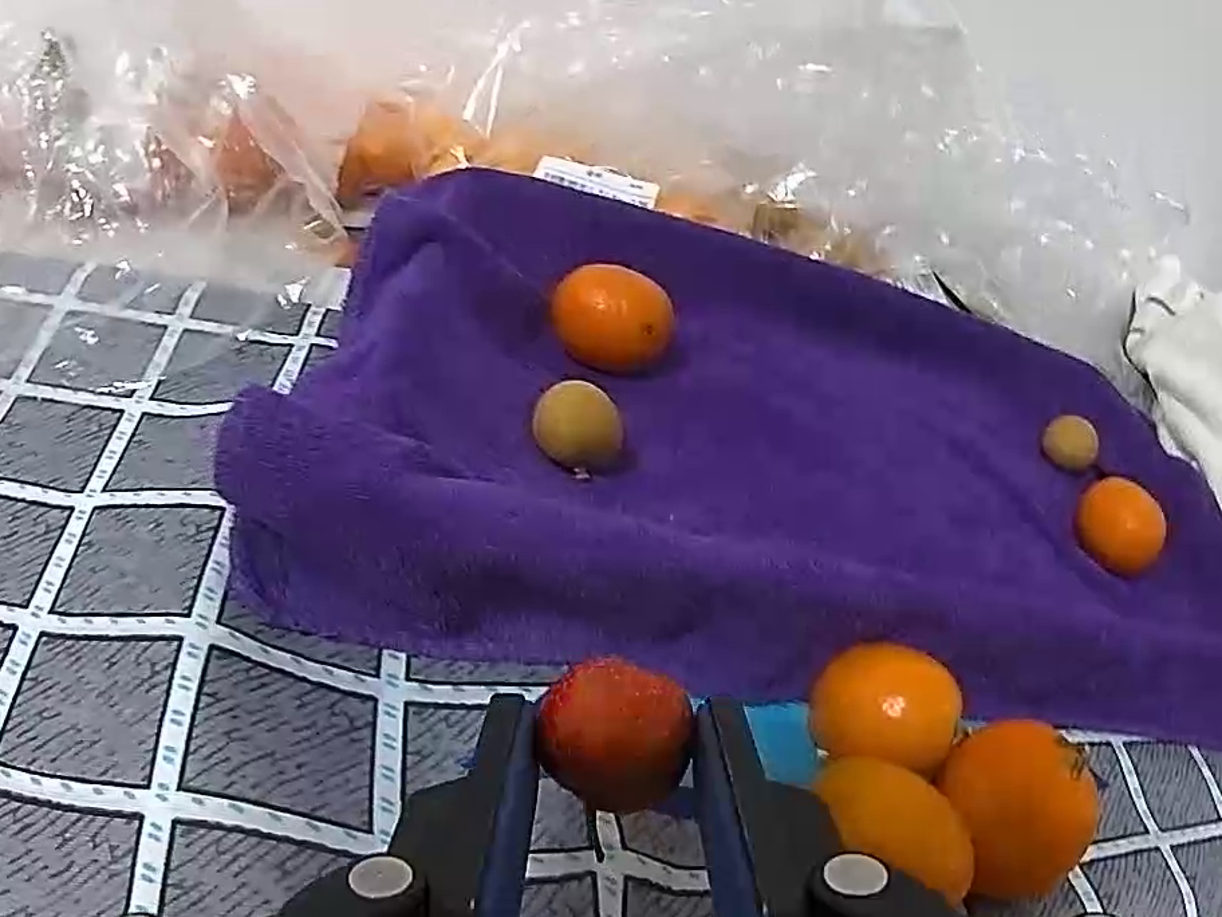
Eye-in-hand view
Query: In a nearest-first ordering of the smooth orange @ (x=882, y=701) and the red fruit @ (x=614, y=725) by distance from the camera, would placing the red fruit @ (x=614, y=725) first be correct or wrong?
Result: correct
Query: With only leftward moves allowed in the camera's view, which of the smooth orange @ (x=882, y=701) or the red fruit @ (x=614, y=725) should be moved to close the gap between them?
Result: the smooth orange
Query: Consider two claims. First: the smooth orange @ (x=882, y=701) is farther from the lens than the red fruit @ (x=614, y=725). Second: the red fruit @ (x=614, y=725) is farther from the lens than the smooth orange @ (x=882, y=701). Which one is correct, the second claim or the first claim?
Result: the first claim
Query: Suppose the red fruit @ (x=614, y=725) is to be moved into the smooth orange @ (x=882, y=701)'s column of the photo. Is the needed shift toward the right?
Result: yes
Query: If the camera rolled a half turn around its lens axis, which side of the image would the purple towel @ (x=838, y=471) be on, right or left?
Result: left
